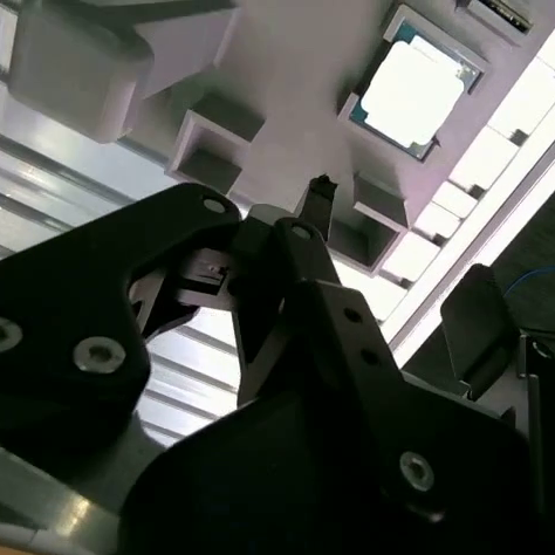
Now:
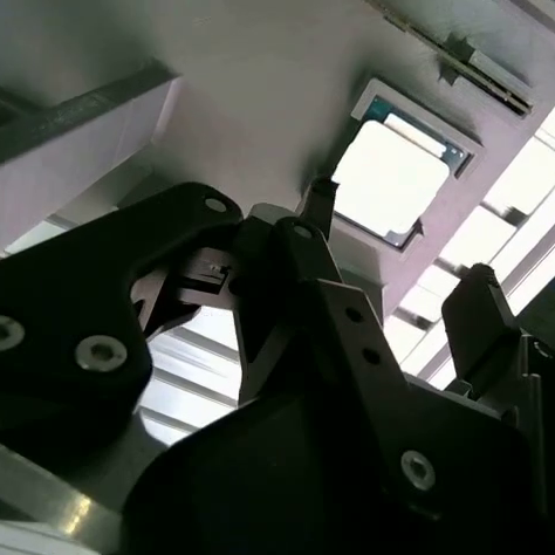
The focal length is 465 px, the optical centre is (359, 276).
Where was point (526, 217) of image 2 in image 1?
[526, 136]
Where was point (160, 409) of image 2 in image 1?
[200, 327]
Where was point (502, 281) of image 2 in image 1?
[507, 198]
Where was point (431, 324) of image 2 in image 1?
[445, 241]
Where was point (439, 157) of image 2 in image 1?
[455, 74]
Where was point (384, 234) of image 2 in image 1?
[408, 146]
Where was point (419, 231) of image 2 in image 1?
[437, 144]
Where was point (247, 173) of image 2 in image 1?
[292, 93]
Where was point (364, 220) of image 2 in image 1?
[391, 133]
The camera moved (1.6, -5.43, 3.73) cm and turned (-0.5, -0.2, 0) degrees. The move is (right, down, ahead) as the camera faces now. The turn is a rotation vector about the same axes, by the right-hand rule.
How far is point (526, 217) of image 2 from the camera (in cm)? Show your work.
Match in image 1: (526, 136)
Lens distortion: small
Corrected for the turn = (526, 136) rotated by (0.5, 0.2, 0) degrees = (528, 131)
Parallax in y = 131 - 217 = -86 px
Pixels from centre = 131 - 276 = -145 px
Depth = (focal length × move down - pixels from centre × move ahead) / parallax = (465 × (-5.43) - (-145) × 3.73) / (-86) = (-2524.95 - (-540.85)) / (-86) = -1984.1 / (-86) = 23.1 cm
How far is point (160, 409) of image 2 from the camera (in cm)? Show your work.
Match in image 1: (200, 327)
Lens distortion: small
Corrected for the turn = (200, 327) rotated by (0.5, 0.2, 0) degrees = (202, 323)
Parallax in y = 323 - 409 = -86 px
Pixels from centre = 323 - 276 = 47 px
Depth = (focal length × move down - pixels from centre × move ahead) / parallax = (465 × (-5.43) - 47 × 3.73) / (-86) = (-2524.95 - 175.31) / (-86) = -2700.26 / (-86) = 31.4 cm
